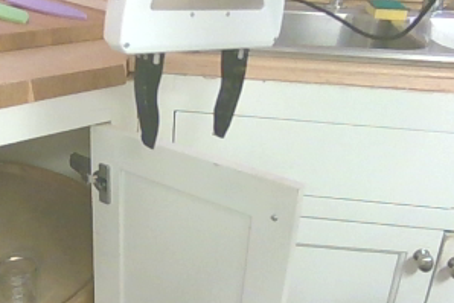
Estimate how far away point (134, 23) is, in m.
0.532
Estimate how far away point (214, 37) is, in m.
0.587
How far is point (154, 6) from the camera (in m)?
0.540
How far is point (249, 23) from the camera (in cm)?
60.5
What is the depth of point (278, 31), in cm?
62.8
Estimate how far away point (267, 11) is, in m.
0.612
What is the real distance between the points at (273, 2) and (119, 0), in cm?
17.8
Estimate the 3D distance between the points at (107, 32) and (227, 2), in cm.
12.8
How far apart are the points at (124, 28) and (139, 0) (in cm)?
2.7
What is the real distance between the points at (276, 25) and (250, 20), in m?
0.037
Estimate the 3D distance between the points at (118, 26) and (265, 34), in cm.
17.8
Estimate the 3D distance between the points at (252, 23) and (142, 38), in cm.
13.4
